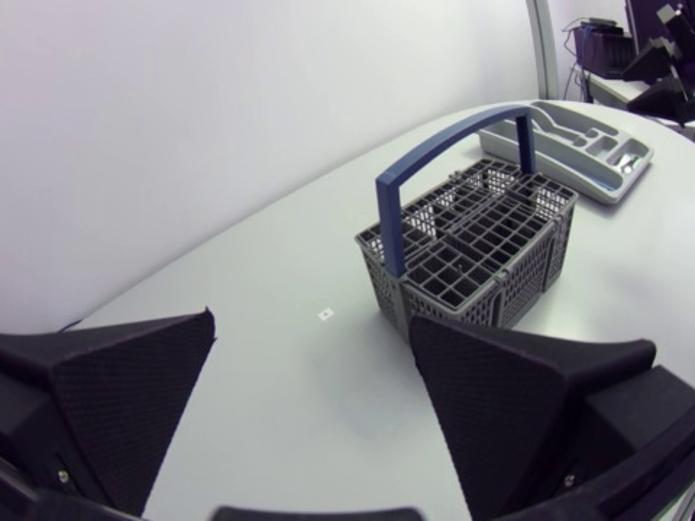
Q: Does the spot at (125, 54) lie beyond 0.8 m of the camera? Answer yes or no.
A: No
